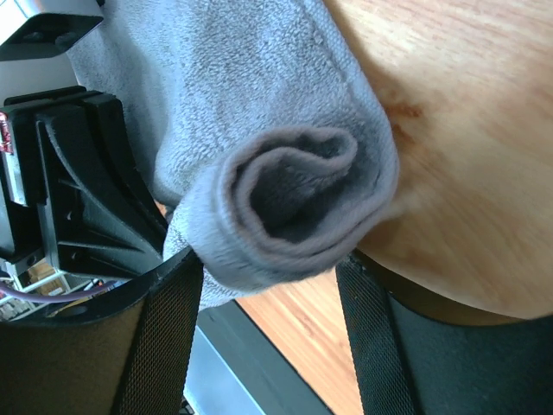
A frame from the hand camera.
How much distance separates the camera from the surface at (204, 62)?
The camera is 140 millimeters from the surface at (204, 62).
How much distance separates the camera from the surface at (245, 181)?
The camera is 109 millimeters from the surface at (245, 181).
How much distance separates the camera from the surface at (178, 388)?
The camera is 110 millimeters from the surface at (178, 388).
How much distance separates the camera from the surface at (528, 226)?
The camera is 90 millimeters from the surface at (528, 226).
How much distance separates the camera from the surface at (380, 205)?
The camera is 109 millimeters from the surface at (380, 205).
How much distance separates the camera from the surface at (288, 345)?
The camera is 236 millimeters from the surface at (288, 345).
